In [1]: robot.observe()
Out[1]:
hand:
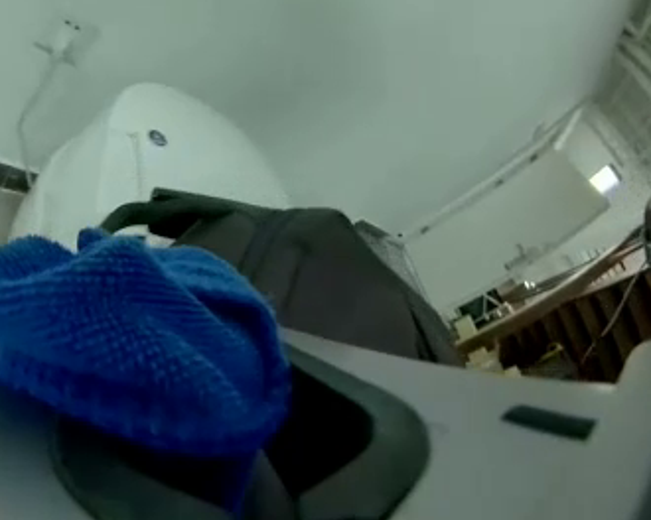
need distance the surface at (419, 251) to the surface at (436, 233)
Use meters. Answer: 0.27 metres or so.
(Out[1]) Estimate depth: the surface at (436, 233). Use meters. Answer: 3.37 metres or so.
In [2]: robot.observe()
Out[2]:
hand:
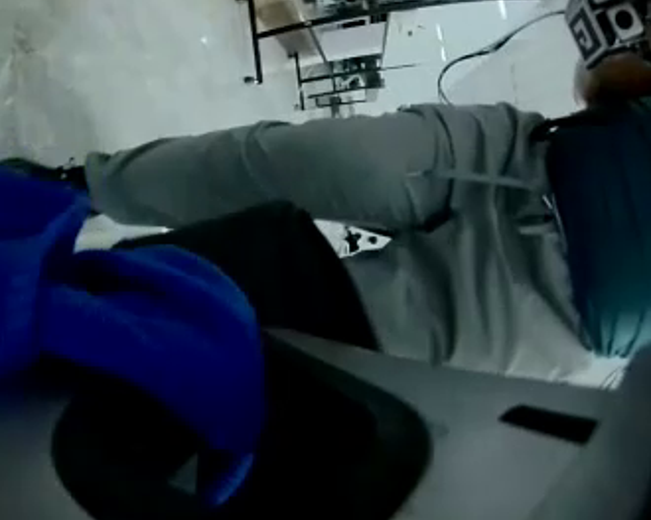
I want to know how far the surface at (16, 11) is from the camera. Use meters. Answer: Approximately 0.23 metres.
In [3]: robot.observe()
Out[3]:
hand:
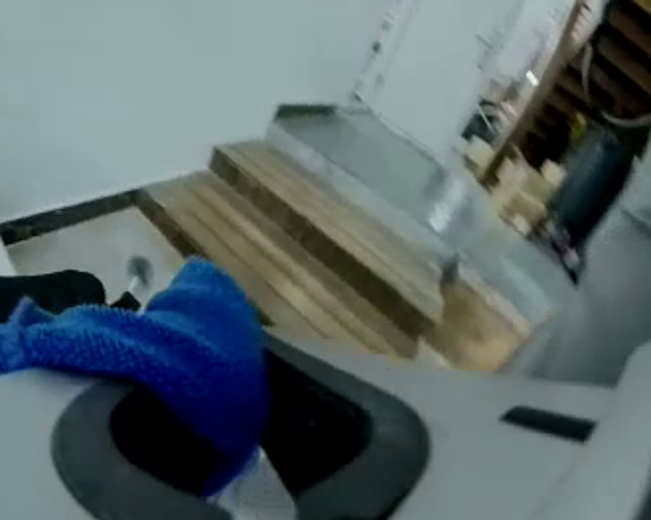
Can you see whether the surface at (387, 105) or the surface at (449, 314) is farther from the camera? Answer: The surface at (387, 105) is the more distant one.
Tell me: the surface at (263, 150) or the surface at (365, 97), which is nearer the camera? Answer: The surface at (263, 150) is nearer.
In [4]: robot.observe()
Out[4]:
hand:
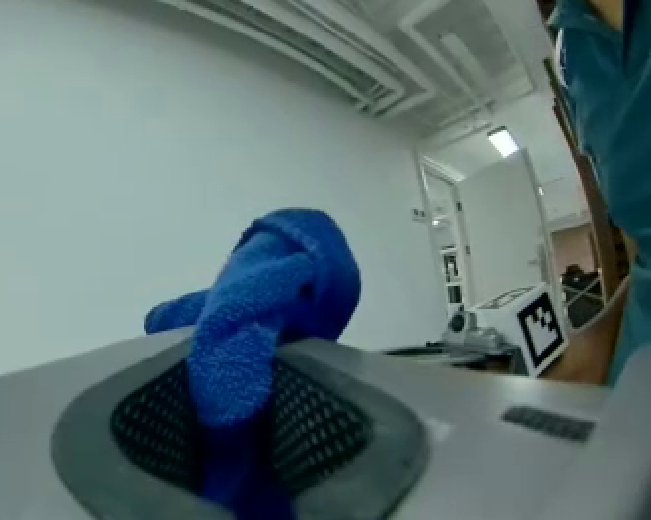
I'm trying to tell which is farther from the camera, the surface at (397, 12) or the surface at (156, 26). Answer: Probably the surface at (397, 12).
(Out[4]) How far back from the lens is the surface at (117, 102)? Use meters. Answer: Looks like 0.80 metres.
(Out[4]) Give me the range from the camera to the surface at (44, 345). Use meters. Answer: Looks like 0.60 metres.
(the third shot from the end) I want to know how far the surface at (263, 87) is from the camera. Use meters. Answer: Roughly 1.60 metres from the viewpoint.
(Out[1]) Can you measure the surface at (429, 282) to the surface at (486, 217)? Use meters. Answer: About 0.90 metres, straight-line.
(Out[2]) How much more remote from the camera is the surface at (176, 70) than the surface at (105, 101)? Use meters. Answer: Roughly 0.26 metres farther from the camera.
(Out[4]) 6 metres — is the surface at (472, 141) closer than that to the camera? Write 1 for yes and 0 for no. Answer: 1
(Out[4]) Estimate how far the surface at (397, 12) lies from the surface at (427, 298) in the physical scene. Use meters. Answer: They're about 1.92 metres apart.
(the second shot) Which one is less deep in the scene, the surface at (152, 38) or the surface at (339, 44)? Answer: The surface at (152, 38) is closest.
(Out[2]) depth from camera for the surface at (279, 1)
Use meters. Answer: I'd say 1.33 metres.
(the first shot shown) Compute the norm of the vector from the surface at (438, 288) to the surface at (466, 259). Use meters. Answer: They're about 0.42 metres apart.
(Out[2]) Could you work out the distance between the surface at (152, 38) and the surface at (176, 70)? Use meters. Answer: About 0.14 metres apart.
